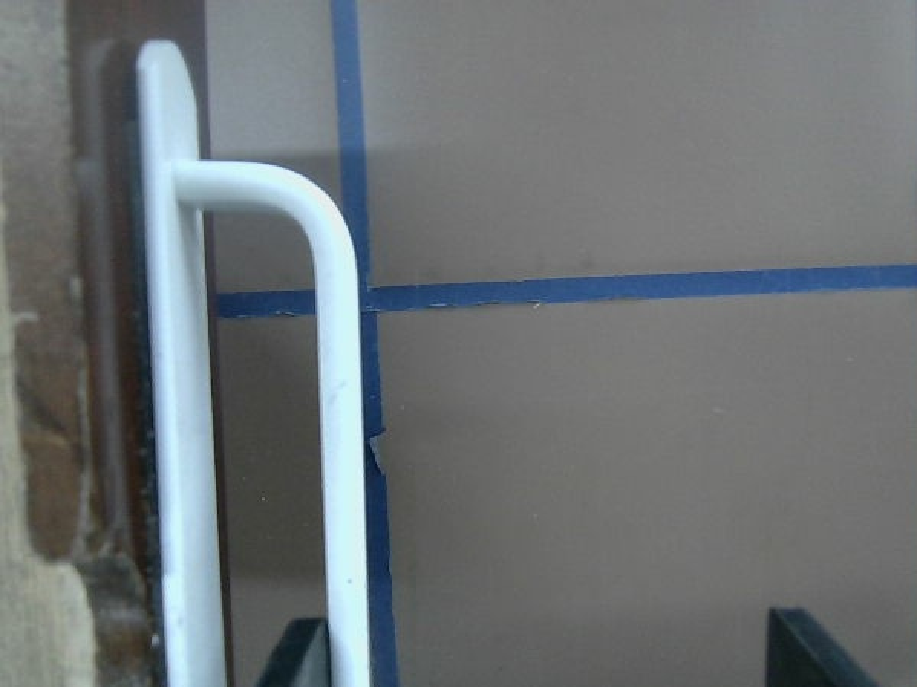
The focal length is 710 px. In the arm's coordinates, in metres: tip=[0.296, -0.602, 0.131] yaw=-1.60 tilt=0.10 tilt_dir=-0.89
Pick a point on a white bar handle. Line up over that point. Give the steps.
White bar handle: pixel (186, 184)
Going straight down, the gripper lands at: (499, 503)
Gap right in the picture ≈ -0.072 m
Gap up in the picture ≈ 0.097 m
Picture right, in the arm's axes = (cos(yaw), sin(yaw)) = (cos(-1.60), sin(-1.60)) = (-0.029, -1.000)
Picture up, in the arm's axes = (-sin(yaw), cos(yaw)) = (1.000, -0.029)
Move = gap right × picture right + gap up × picture up = -0.072 × (-0.029, -1.000) + 0.097 × (1.000, -0.029) = (0.099, 0.069) m
Goal = tip + move = (0.296, -0.602) + (0.099, 0.069) = (0.395, -0.533) m
Distance to move = √(0.099² + 0.069²) = 0.121 m
Lined up before the move (within 0.02 m)? 0.121 ≥ 0.02, so no
